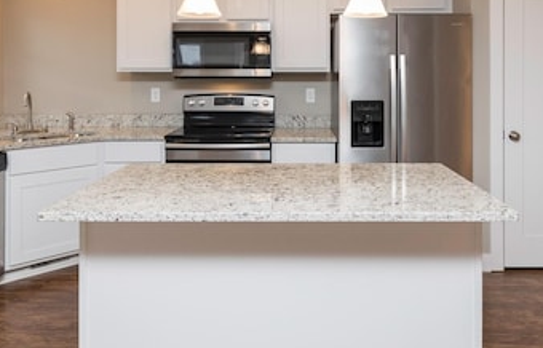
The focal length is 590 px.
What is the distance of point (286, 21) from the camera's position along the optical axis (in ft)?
14.4

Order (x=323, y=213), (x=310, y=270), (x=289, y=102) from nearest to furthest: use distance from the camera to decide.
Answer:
(x=323, y=213)
(x=310, y=270)
(x=289, y=102)

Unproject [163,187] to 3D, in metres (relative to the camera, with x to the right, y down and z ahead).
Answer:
(-0.40, 0.05, 2.22)

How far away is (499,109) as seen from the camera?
155 inches

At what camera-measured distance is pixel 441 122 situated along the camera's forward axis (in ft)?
13.0

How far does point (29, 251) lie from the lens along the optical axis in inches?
157

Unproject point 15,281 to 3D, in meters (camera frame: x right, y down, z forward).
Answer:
(-1.65, 0.68, 3.95)

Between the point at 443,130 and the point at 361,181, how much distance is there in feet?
6.07

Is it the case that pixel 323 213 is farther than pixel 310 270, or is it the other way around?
pixel 310 270

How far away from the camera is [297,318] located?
218 cm

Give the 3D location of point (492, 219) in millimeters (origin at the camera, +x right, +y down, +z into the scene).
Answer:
(674, 137, 1779)

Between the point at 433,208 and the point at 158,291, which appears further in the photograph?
the point at 158,291

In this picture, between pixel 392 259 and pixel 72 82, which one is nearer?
pixel 392 259

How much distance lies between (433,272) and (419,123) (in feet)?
6.62

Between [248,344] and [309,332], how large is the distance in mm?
224

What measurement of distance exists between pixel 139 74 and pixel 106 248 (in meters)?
2.94

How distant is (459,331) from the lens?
2.14 m

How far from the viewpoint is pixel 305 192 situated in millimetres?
2113

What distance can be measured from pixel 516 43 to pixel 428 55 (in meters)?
0.60

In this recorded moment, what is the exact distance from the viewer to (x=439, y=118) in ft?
13.0

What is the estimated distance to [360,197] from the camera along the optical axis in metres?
2.02

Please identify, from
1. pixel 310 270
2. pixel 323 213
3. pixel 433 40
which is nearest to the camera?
pixel 323 213

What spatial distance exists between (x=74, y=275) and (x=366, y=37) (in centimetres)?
255
